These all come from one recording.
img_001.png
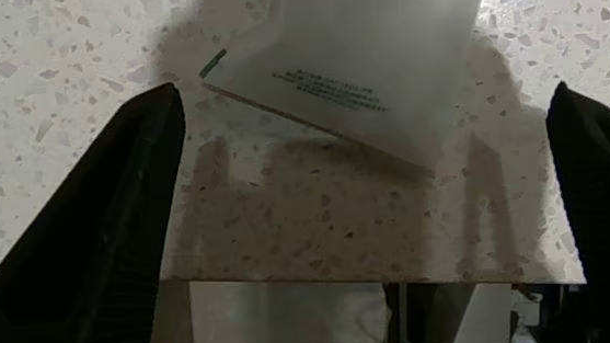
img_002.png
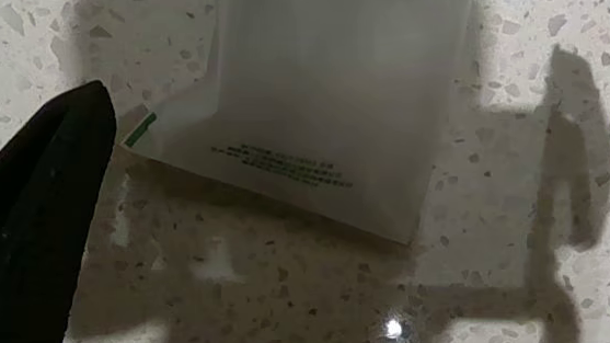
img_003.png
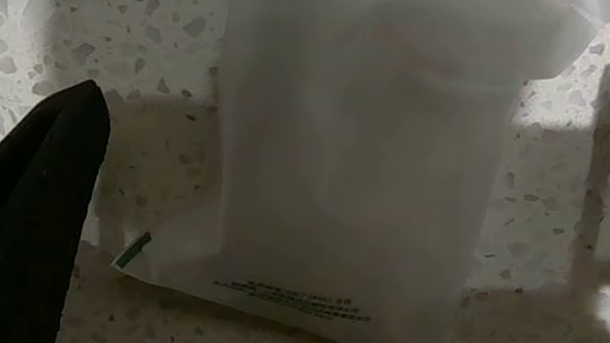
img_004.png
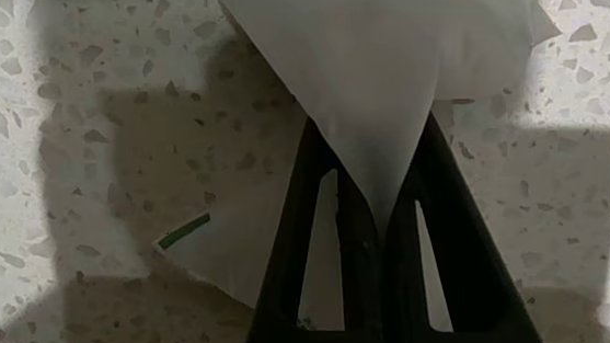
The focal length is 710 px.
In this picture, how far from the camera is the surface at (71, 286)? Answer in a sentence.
From where the picture was taken, the surface at (71, 286) is about 153 millimeters away.
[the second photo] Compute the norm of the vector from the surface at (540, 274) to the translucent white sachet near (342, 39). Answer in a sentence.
The surface at (540, 274) and the translucent white sachet near (342, 39) sit about 82 millimeters from each other.
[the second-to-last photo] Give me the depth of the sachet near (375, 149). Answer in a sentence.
The range from the camera to the sachet near (375, 149) is 120 millimeters.
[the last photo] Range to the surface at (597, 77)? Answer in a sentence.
The depth at the surface at (597, 77) is 132 millimeters.
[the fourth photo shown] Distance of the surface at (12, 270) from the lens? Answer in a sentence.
From where the picture was taken, the surface at (12, 270) is about 152 millimeters away.
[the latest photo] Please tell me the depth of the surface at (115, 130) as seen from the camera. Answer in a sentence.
The surface at (115, 130) appears at a camera distance of 140 millimeters.
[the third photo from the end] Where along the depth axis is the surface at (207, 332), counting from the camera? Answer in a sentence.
In camera coordinates, the surface at (207, 332) has a depth of 185 millimeters.
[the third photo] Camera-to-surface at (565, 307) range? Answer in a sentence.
In camera coordinates, the surface at (565, 307) has a depth of 153 millimeters.
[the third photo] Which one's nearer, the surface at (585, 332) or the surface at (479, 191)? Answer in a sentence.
Of the surface at (585, 332) and the surface at (479, 191), the shallower in depth is the surface at (479, 191).
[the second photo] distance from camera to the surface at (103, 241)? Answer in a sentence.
Seen from the camera, the surface at (103, 241) lies at a depth of 178 millimeters.
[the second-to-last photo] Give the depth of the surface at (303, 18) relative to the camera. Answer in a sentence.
Relative to the camera, the surface at (303, 18) sits at a depth of 112 millimeters.
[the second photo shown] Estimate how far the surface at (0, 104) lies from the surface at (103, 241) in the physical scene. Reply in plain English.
Straight-line distance, the surface at (103, 241) to the surface at (0, 104): 41 millimeters.
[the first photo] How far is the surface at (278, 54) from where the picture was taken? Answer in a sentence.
The surface at (278, 54) sits 172 millimeters from the camera.
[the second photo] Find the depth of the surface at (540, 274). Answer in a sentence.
The surface at (540, 274) is at a depth of 176 millimeters.
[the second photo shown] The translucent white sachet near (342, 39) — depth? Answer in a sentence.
Along the camera's viewing axis, the translucent white sachet near (342, 39) is 137 millimeters out.
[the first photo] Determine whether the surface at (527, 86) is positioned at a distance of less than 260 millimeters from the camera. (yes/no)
yes
